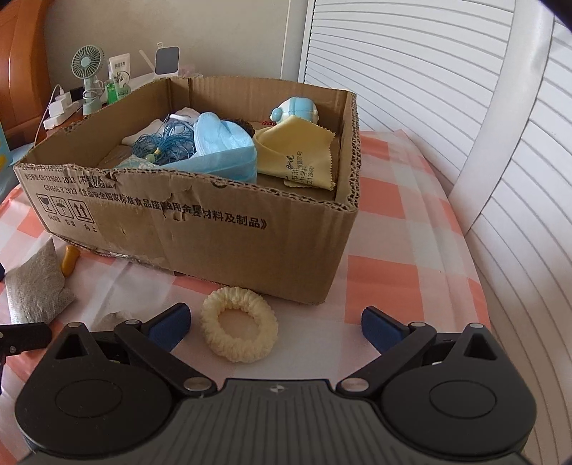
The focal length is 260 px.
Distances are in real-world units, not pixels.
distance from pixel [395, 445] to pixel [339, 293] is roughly 132 mm
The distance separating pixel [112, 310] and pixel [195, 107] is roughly 290 mm.
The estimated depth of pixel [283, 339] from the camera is 144 mm.
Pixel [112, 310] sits 145 mm from the camera.
